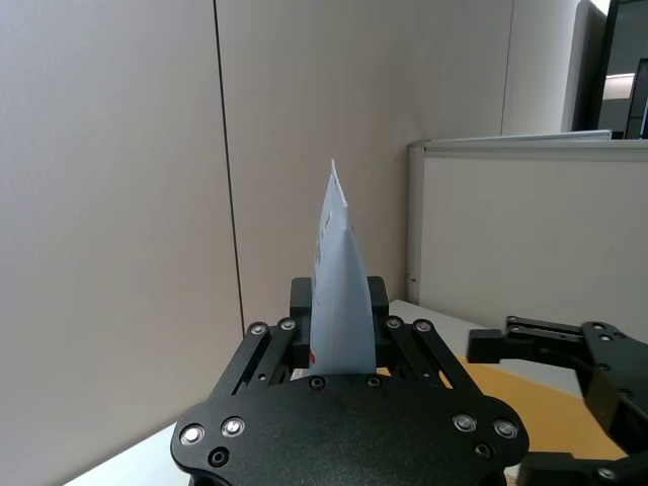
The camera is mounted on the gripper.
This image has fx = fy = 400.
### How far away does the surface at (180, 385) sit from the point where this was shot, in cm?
It's about 55.3 centimeters away.

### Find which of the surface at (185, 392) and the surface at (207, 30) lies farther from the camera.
The surface at (185, 392), it's more distant.

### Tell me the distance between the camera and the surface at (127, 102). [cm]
Around 41.7 centimeters.

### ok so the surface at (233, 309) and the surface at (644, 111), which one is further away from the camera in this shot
The surface at (644, 111), I'd say.

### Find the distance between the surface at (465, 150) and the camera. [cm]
I'd estimate 77.9 centimeters.

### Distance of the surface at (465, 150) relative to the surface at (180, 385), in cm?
roughly 65.1 centimeters

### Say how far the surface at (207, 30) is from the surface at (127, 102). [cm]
Best guess: 13.3 centimeters.

